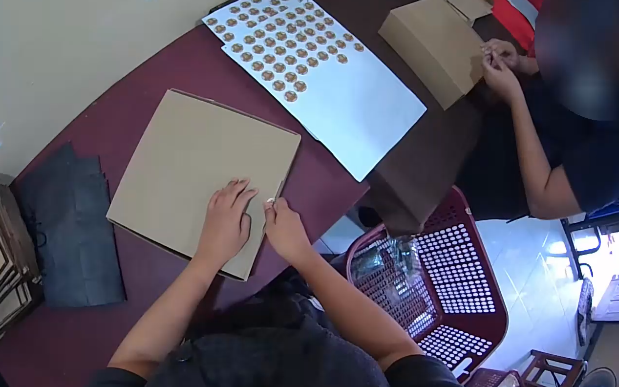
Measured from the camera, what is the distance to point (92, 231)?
1.753 ft

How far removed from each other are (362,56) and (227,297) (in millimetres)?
698

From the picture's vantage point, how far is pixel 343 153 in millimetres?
673

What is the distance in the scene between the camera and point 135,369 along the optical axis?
10.63 inches

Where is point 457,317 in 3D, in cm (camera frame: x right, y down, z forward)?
(55.6, 44.8, 93.3)

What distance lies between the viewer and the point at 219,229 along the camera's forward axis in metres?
0.489

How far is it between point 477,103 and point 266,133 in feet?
2.089

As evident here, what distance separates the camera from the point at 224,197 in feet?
1.701

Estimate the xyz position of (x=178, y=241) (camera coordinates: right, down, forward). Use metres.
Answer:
(-0.242, 0.092, 0.518)

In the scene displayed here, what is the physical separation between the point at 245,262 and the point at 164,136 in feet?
1.207

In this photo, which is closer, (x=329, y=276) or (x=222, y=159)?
(x=329, y=276)

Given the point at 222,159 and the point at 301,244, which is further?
the point at 222,159

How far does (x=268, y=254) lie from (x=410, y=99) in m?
0.543

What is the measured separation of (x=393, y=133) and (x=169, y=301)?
61.5 cm

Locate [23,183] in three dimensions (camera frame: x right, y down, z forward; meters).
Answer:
(-0.758, -0.020, 0.529)

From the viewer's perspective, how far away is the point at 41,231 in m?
0.489

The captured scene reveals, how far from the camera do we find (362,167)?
679mm

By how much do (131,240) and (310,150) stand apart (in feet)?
1.557

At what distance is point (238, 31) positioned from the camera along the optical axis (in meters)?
0.693

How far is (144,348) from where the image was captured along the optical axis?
311 millimetres
